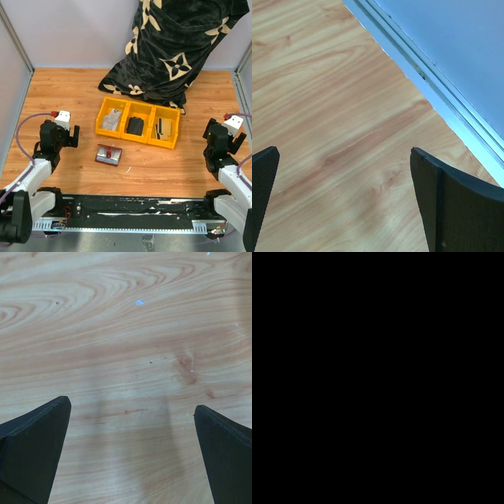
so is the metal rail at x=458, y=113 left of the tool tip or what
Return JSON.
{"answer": false}

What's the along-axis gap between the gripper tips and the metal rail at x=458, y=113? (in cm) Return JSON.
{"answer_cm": 13.2}

